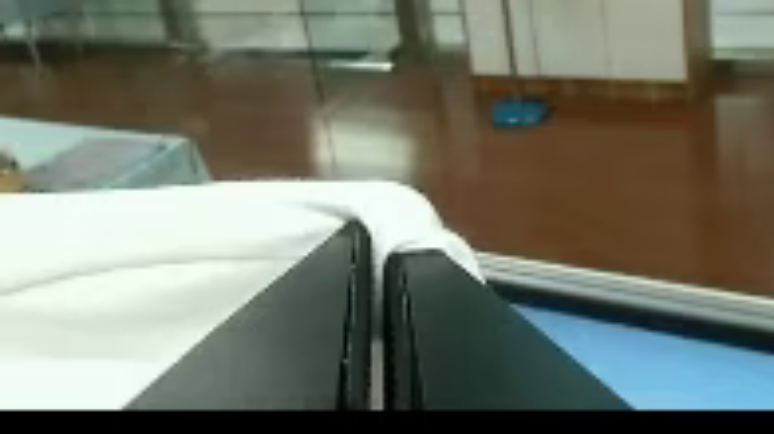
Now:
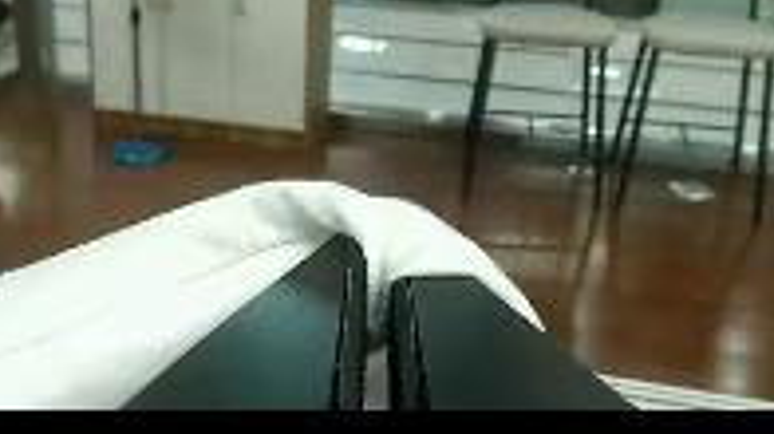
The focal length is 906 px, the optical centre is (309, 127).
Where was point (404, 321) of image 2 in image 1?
on the gripper
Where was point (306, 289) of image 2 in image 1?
on the gripper
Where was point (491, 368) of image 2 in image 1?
on the gripper
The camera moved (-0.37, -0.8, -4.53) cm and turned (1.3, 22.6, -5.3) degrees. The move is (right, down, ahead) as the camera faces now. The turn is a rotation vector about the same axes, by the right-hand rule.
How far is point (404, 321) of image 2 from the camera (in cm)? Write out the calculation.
Same point in image 1: it moves with the camera, so can't triangulate
Estimated depth ≈ 13.6 cm
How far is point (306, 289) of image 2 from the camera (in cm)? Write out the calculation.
Same point in image 1: it moves with the camera, so can't triangulate
Estimated depth ≈ 13.9 cm
